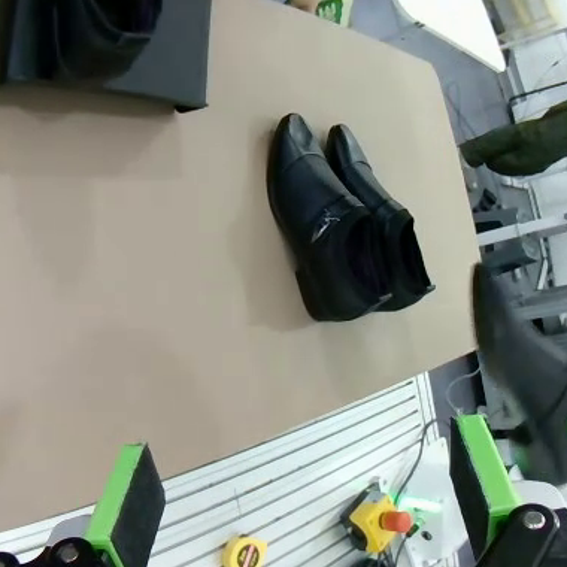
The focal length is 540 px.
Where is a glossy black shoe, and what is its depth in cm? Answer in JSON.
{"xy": [411, 284], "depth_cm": 70.7}
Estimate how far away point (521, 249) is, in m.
2.710
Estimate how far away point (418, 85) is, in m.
1.001
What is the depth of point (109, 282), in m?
0.495
